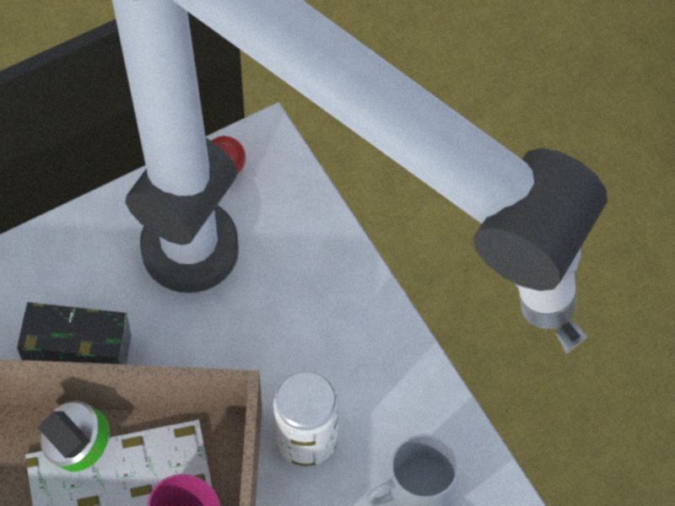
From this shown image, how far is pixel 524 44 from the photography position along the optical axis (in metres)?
3.66

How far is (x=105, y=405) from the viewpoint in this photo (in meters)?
2.27

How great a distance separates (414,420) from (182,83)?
57.6 cm

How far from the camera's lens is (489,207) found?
70.28 inches

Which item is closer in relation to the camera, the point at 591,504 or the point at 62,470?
the point at 62,470

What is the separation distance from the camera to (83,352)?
2.25m

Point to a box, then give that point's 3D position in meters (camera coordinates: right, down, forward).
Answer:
[73, 335], at (-0.339, 0.106, 2.258)

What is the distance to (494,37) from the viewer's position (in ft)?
12.04

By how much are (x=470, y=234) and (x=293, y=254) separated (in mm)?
1106

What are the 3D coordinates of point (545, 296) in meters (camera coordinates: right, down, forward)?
(0.224, 0.047, 1.891)

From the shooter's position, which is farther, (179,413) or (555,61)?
(555,61)

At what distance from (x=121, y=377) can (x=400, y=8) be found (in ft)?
5.59

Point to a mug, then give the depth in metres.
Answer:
(419,474), 2.244 metres

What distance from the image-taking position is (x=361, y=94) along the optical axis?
1.77 meters

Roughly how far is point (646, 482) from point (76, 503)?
1.35 m

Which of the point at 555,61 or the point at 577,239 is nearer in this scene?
the point at 577,239

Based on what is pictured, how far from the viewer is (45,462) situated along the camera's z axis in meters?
2.23

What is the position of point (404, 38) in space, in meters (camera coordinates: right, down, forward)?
(0.140, -0.449, 3.668)

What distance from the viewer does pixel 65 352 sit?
2.25m
